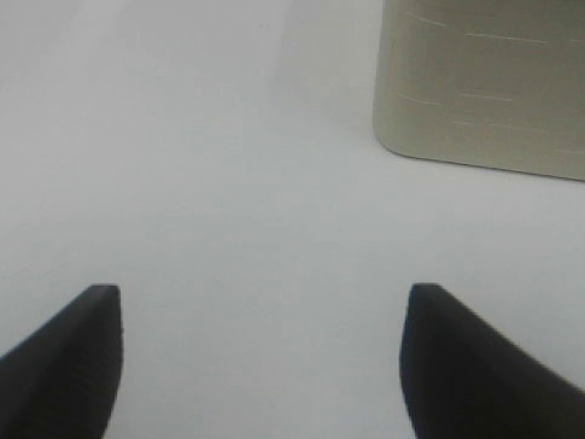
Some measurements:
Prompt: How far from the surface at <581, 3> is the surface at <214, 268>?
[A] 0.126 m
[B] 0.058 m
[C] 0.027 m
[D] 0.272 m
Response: [D] 0.272 m

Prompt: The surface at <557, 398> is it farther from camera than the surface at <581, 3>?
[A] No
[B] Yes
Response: [A] No

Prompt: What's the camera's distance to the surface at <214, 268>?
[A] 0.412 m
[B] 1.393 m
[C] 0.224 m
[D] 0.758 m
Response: [A] 0.412 m

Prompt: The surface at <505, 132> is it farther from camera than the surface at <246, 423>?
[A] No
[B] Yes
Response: [B] Yes

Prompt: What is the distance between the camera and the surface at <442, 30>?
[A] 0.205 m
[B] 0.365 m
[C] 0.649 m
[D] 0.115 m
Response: [B] 0.365 m

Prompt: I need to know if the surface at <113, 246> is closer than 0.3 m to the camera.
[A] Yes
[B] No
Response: [B] No

